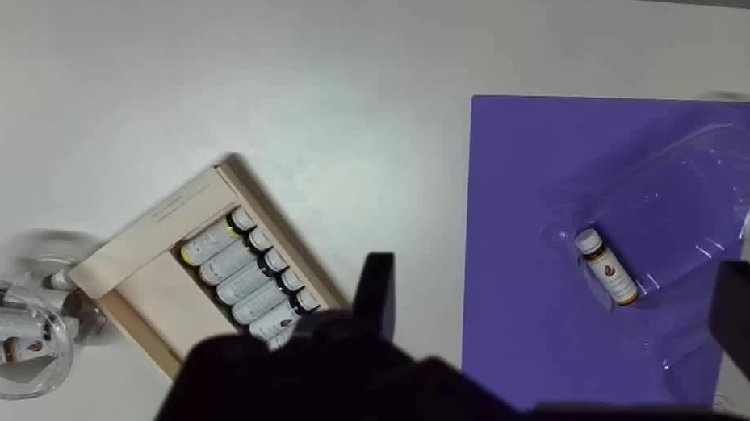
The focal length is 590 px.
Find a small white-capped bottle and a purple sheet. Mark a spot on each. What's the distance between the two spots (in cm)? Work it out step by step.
Small white-capped bottle: at (253, 243), depth: about 54.2 cm
Purple sheet: at (555, 351), depth: about 59.4 cm
Offset across the image: about 30.6 cm
Depth offset = 59.4 - 54.2 = 5.2 cm
Total distance = sqrt(offset across the image^2 + depth offset^2) = sqrt(30.6^2 + 5.2^2) = 31.0 cm
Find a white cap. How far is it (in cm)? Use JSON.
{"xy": [588, 239], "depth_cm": 52.3}
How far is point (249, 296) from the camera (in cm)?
55.5
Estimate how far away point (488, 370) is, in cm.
60.1
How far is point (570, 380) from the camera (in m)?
0.604
